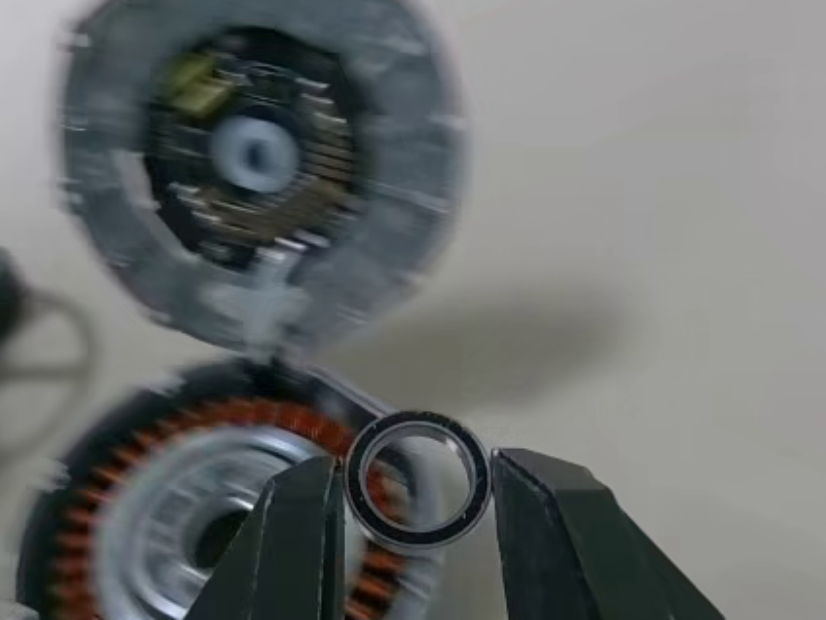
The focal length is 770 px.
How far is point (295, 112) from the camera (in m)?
0.163
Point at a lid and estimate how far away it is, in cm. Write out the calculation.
Location: (265, 123)
Endpoints: (111, 266), (415, 12)
Size in pixels = sqrt((415 - 111)^2 + (266 - 12)^2) = 396 px
Actual size: about 8.5 cm
Distance from the camera = focal length * actual size / size in pixels = 770 * 8.5 / 396 = 16.5 cm
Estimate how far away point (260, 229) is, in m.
0.173
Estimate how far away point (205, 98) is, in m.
0.163
